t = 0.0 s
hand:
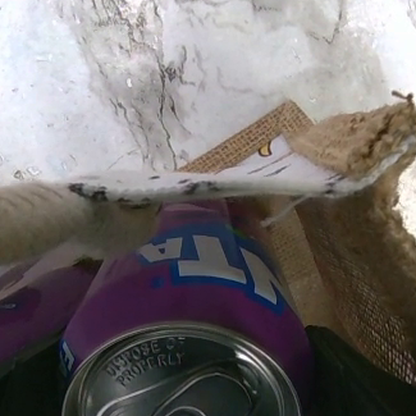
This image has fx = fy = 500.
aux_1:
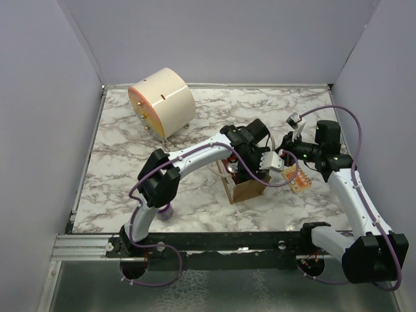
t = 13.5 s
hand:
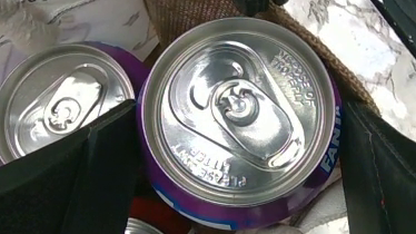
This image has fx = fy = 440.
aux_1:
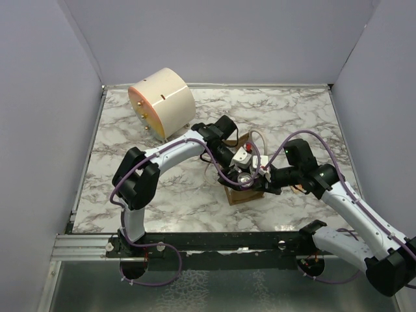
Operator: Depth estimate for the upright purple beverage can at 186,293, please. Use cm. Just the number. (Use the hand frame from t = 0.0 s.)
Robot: 10.8
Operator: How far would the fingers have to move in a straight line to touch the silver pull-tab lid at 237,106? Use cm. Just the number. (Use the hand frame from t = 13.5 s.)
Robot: 2.9
